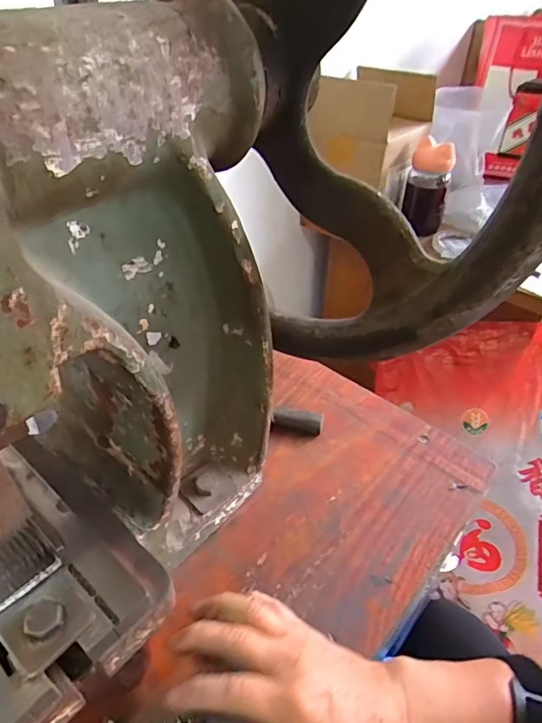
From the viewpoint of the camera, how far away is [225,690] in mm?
272

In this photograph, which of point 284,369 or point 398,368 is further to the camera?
point 398,368

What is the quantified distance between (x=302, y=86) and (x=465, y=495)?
36.2 cm

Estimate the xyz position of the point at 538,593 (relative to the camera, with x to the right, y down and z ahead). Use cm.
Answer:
(42.9, 37.2, 76.5)

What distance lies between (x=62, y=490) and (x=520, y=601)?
2.517 feet

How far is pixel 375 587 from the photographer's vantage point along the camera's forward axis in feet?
1.23

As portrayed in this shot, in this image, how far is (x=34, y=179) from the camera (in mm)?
198

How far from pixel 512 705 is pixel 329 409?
0.29 m

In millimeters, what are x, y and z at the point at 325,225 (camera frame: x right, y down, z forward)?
(38, -94, 334)

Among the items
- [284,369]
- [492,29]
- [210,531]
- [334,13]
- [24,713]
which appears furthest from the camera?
[492,29]

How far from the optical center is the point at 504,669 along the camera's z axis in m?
0.31

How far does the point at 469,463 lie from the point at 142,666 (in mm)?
336

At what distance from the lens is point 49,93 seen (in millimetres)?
190

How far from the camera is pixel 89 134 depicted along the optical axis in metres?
0.21

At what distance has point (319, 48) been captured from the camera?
27.3cm

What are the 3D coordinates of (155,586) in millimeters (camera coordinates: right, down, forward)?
(-71, 139, 295)

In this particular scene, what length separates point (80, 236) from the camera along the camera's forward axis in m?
0.26

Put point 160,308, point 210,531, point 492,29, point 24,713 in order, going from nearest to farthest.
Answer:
point 24,713 → point 160,308 → point 210,531 → point 492,29

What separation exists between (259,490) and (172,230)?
0.816 feet

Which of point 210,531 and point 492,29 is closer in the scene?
point 210,531

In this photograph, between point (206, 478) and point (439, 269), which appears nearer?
point (439, 269)

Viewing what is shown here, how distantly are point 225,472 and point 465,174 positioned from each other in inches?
31.43

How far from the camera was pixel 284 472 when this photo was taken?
0.46 meters
